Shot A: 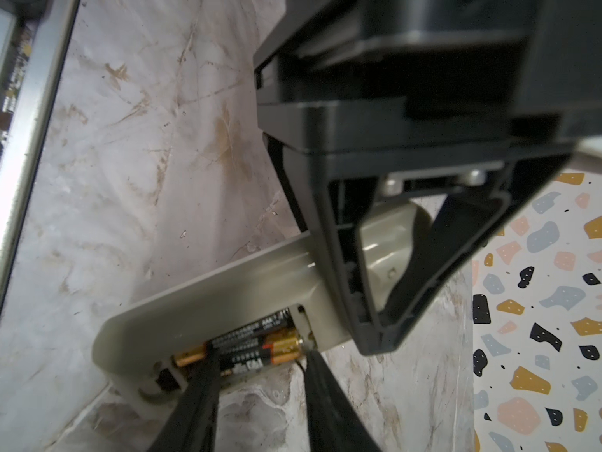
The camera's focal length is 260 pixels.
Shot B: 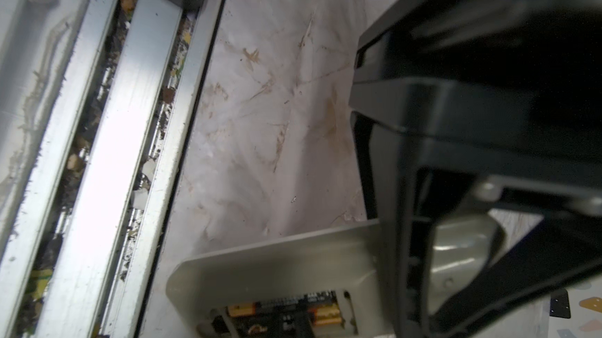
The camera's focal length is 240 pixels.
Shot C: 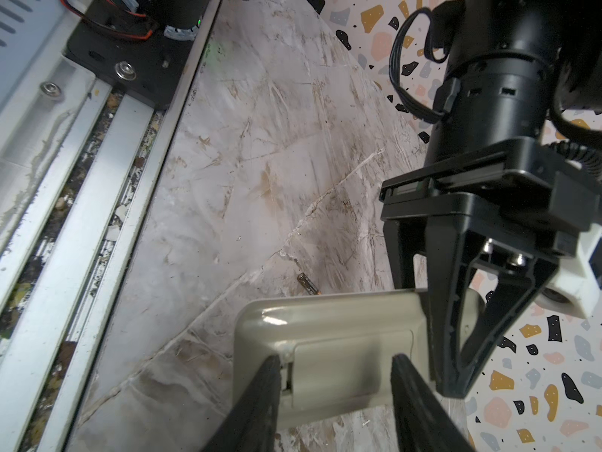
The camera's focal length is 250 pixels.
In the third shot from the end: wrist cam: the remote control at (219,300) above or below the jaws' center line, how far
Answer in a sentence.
The tool-frame vertical offset from the gripper line to the remote control at (219,300) comes out to 2.2 cm up.
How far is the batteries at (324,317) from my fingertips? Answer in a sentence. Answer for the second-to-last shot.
From the end effector fingertips to the batteries at (324,317) it is 1.6 cm.
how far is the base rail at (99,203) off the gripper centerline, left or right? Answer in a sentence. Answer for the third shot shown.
The side-to-side move that centers the gripper on the base rail at (99,203) is 17.8 cm left.
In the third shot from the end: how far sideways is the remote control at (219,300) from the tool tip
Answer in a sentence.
Measured sideways from the fingers, the position of the remote control at (219,300) is 1.4 cm left.
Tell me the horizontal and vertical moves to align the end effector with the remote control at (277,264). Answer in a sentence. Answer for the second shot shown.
To face the remote control at (277,264) head-on, the hand should translate 0.3 cm left and 2.5 cm up.
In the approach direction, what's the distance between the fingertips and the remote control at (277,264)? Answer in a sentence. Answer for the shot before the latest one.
The forward distance from the fingertips along the tool axis to the remote control at (277,264) is 0.6 cm.
